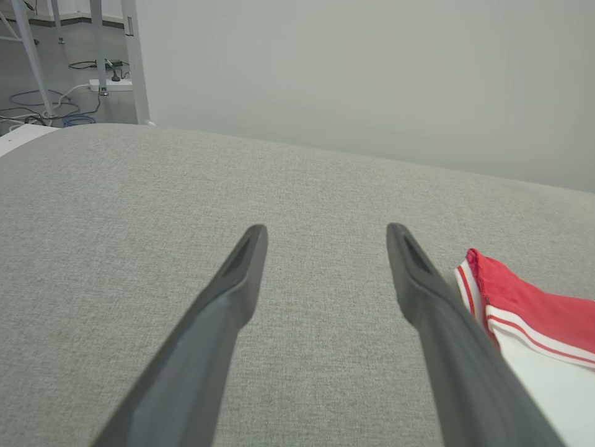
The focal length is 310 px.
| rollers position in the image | Not visible. |
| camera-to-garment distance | 220 millimeters. |
